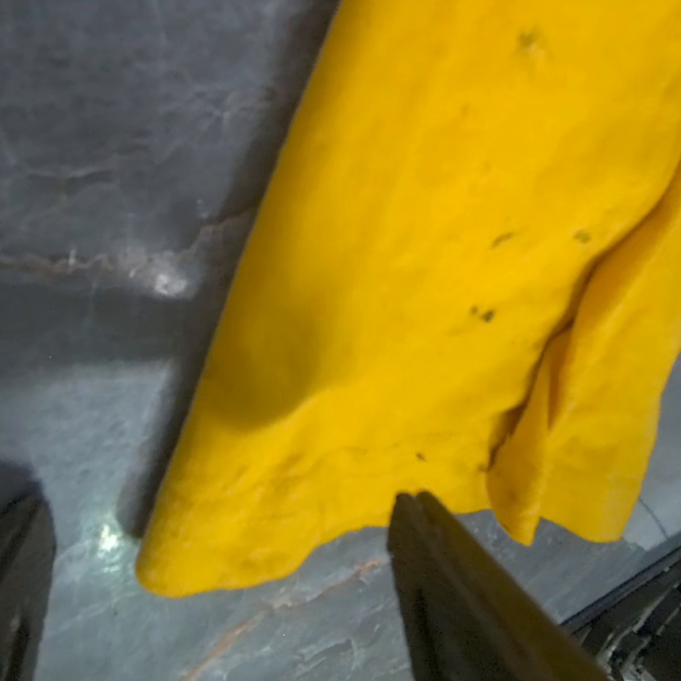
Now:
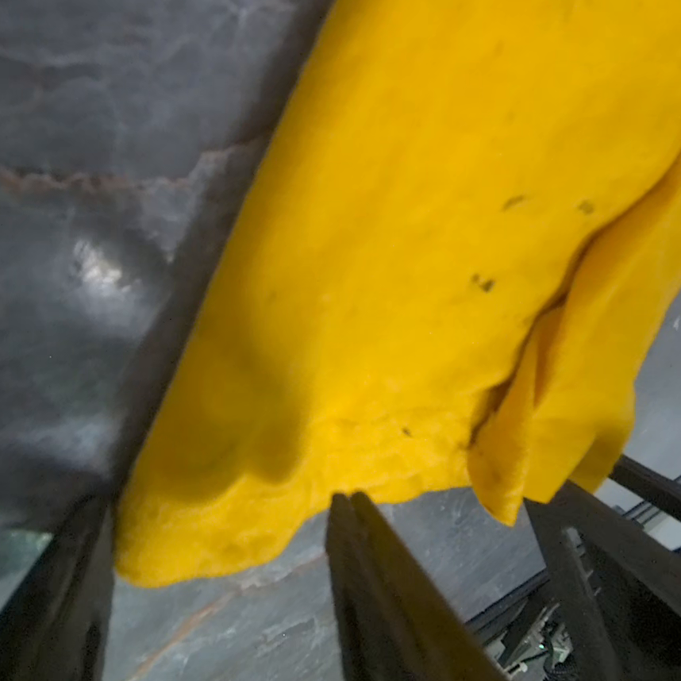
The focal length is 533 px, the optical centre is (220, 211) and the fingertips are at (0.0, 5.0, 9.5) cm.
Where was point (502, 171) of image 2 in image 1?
[486, 213]
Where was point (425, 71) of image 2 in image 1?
[387, 142]
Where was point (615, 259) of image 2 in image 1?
[618, 282]
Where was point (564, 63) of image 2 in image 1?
[535, 113]
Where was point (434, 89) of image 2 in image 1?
[398, 155]
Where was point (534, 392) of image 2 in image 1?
[548, 414]
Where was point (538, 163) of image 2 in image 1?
[523, 202]
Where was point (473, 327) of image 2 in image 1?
[479, 354]
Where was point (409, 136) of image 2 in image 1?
[385, 195]
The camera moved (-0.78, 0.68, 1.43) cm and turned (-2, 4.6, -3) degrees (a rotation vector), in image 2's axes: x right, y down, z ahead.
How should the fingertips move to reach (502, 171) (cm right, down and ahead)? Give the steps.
Match in image 1: (486, 213)
Lens distortion: small
Without the rotation = (486, 213) rotated by (2, -4.6, 3) degrees = (435, 207)
Parallax in x = 435 − 502 = -67 px
Pixels from centre = 435 − 220 = 215 px
Depth = (focal length × move right − pixels from centre × move ahead) ÷ parallax = (533 × (-0.78) − 215 × 1.43) ÷ (-67) = (-415.74 − 307.45) ÷ (-67) = -723.19 ÷ (-67) = 10.8 cm
Right of the camera = (x − centre x) × depth ÷ focal length = (502 − 220) × 10.8 ÷ 533 = 5.7 cm
Down from the camera = (y − centre y) × depth ÷ focal length = (171 − 211) × 10.8 ÷ 533 = -0.8 cm
Offset = (right, down, depth) − fingertips = (5.7, -0.8, 10.8) − (0.0, 5.0, 9.5) = (5.7, -5.8, 1.3) cm
Is that point where the fingertips would close? no
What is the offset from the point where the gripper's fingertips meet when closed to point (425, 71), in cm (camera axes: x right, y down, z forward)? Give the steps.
Match in image 1: (387, 142)
Lens distortion: small
Without the rotation = (387, 142) rotated by (2, -4.6, 3) degrees = (346, 132)
Parallax in x = 346 − 425 = -79 px
Pixels from centre = 346 − 220 = 126 px
Depth = (focal length × move right − pixels from centre × move ahead) ÷ parallax = (533 × (-0.78) − 126 × 1.43) ÷ (-79) = (-415.74 − 180.18) ÷ (-79) = -595.92 ÷ (-79) = 7.5 cm
Right of the camera ≈ 2.9 cm
Down from the camera ≈ -1.8 cm
Offset = (right, down, depth) − fingertips = (2.9, -1.8, 7.5) − (0.0, 5.0, 9.5) = (2.9, -6.8, -2.0) cm
Is that point where the fingertips would close? no
